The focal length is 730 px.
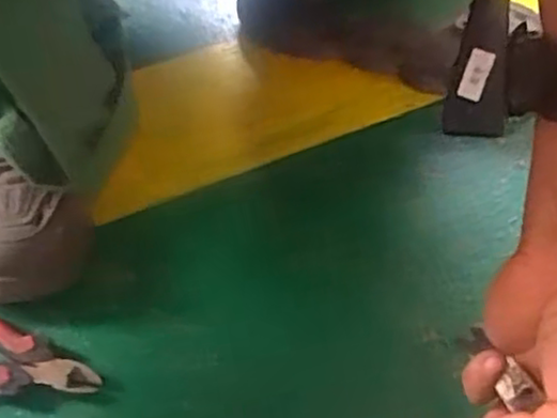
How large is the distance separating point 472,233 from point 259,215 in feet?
0.517

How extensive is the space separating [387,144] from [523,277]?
247 millimetres

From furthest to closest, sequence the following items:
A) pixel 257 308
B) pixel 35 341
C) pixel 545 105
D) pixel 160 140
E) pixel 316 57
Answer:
pixel 316 57 → pixel 160 140 → pixel 257 308 → pixel 35 341 → pixel 545 105

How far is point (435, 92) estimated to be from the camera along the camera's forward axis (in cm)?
60.7

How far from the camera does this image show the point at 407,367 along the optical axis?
0.487 m

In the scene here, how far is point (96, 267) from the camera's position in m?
0.510

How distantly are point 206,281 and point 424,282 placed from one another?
15.5cm

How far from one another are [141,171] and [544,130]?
295 mm

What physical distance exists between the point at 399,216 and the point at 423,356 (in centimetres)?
11.7

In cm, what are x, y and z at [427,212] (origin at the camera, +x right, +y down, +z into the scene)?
(11.2, 0.3, 55.7)

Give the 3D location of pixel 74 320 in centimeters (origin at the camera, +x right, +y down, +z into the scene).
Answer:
(-13.5, 7.4, 47.8)

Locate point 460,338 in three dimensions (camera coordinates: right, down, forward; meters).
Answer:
(0.121, 0.086, 0.487)

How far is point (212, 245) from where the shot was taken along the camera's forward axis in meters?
0.537

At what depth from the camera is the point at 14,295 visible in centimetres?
47.5

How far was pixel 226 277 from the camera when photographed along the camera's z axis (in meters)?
0.520

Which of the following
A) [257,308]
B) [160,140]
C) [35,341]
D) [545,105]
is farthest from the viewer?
[160,140]

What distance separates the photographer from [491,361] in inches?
14.86

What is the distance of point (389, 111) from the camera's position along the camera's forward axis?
611 mm

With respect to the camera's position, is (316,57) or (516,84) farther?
(316,57)

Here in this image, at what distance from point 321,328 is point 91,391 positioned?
16.1cm

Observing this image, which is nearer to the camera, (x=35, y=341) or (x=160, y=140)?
(x=35, y=341)

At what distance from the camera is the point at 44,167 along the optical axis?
457 millimetres

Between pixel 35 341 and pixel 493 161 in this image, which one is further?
pixel 493 161
